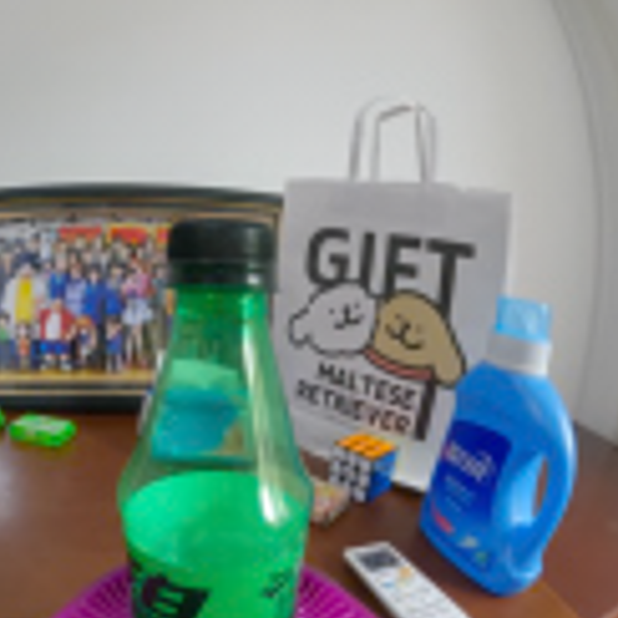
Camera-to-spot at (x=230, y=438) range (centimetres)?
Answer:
The camera is 9.4 cm from the spot at (x=230, y=438).
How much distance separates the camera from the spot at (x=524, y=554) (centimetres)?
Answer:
Estimated at 29.7 cm.
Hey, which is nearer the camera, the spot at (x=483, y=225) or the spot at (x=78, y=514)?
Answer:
That's the spot at (x=78, y=514).
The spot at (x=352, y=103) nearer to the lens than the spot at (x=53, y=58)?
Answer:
no
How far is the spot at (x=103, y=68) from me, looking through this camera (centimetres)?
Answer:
The camera is 64.1 cm from the spot at (x=103, y=68).
